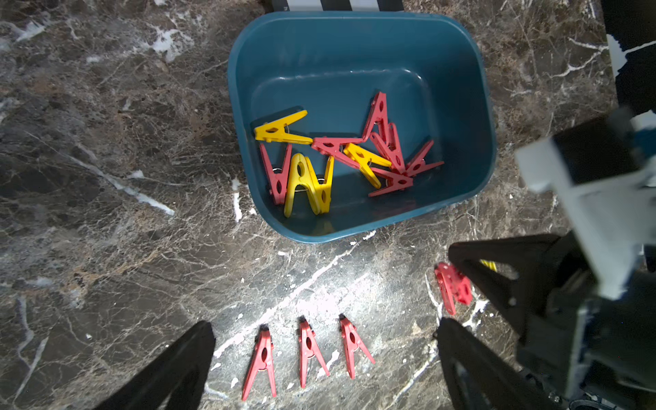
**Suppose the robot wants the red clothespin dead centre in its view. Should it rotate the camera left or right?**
right

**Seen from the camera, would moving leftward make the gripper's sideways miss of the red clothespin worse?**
yes

